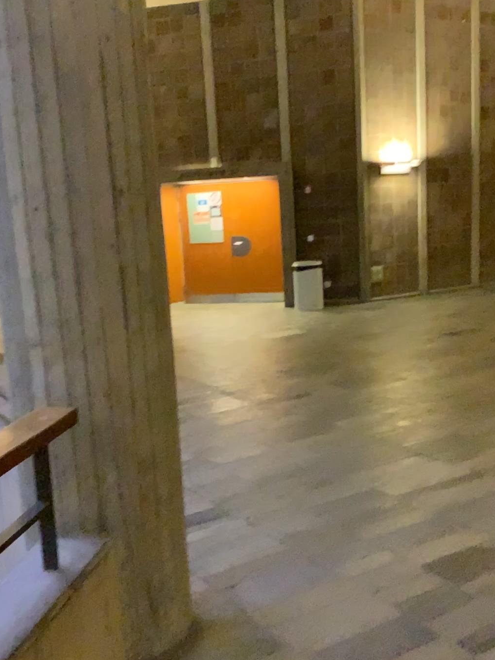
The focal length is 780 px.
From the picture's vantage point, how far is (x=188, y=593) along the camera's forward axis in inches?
117

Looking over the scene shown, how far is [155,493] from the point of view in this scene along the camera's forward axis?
2.55 m

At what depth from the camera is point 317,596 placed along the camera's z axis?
294cm

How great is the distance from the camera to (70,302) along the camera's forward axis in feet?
7.68

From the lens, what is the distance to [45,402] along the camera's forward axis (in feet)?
7.79

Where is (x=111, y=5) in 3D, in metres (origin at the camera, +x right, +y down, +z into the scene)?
(-0.39, -0.93, 2.28)

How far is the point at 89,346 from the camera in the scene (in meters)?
2.37

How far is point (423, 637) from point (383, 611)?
0.73 feet

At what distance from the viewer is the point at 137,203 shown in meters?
2.38

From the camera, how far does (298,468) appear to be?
175 inches

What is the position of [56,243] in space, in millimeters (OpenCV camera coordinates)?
(-558, -250, 2314)

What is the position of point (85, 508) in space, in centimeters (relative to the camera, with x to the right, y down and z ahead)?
(-50, 56, 244)

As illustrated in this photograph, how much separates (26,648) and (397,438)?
11.0ft

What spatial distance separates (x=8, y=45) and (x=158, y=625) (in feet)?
6.09

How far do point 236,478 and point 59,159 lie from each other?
2.50 metres

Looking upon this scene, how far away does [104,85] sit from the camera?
2.29m
